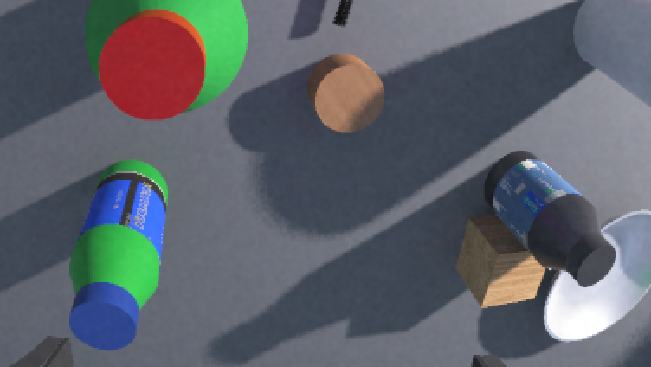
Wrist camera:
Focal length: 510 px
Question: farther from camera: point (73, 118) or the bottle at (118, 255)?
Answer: Point (73, 118)

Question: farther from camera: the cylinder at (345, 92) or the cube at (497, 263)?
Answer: The cube

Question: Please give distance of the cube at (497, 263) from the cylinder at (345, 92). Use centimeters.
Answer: 15.8 cm

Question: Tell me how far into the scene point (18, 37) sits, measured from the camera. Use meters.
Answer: 0.238 m

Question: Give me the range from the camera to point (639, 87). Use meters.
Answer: 0.252 m

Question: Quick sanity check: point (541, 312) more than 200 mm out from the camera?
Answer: Yes

